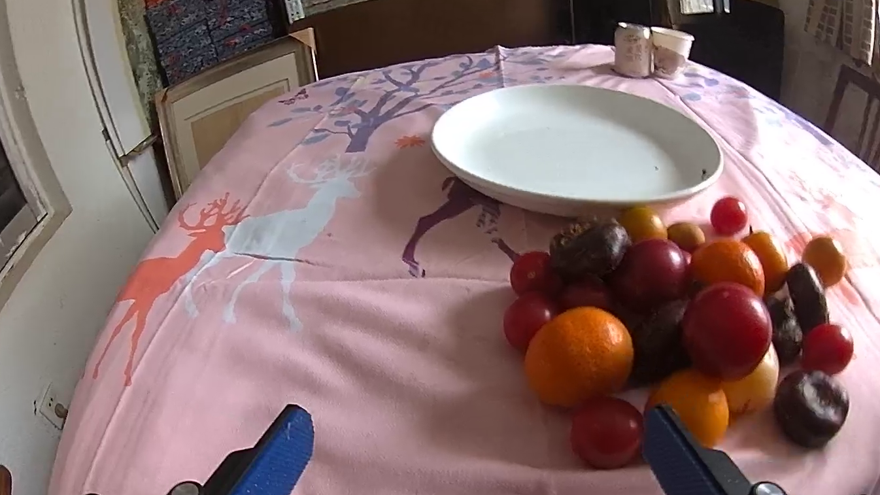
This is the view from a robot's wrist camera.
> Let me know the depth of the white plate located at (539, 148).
357 mm
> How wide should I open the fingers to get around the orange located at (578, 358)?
46 mm
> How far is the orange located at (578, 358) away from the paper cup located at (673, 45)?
629 mm
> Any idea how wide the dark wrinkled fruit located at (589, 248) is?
41 mm
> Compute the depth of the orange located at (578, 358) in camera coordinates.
151 mm
